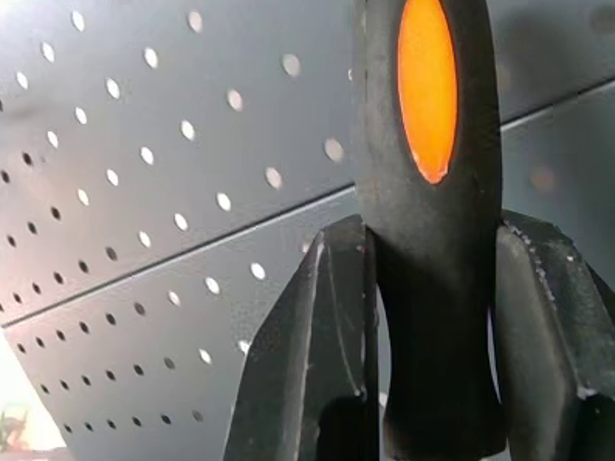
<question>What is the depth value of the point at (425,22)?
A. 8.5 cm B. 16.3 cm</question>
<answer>A. 8.5 cm</answer>
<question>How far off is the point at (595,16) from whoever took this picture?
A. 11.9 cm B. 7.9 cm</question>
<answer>A. 11.9 cm</answer>
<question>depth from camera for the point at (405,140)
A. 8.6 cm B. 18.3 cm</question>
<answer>A. 8.6 cm</answer>
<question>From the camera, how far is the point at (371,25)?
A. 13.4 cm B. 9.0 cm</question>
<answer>B. 9.0 cm</answer>
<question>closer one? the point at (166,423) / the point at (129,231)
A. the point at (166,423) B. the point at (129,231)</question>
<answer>B. the point at (129,231)</answer>
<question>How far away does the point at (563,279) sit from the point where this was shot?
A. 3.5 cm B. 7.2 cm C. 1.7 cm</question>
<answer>B. 7.2 cm</answer>
